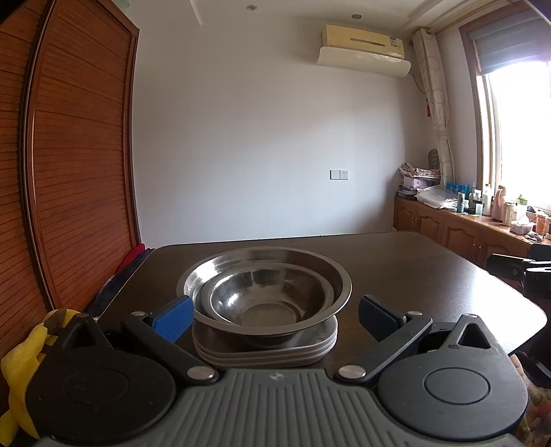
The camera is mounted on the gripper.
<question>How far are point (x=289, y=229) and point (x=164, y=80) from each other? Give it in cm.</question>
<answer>Best guess: 168.6 cm.</answer>
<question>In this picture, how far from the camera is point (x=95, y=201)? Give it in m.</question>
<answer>Around 0.859 m.</answer>
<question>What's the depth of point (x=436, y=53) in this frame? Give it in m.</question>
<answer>1.441 m from the camera.</answer>
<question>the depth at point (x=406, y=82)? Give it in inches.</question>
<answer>Somewhere near 71.2 in.</answer>
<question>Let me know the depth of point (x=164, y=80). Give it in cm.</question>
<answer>It's roughly 172.0 cm from the lens.</answer>
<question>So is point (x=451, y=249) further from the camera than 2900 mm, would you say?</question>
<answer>Nope.</answer>
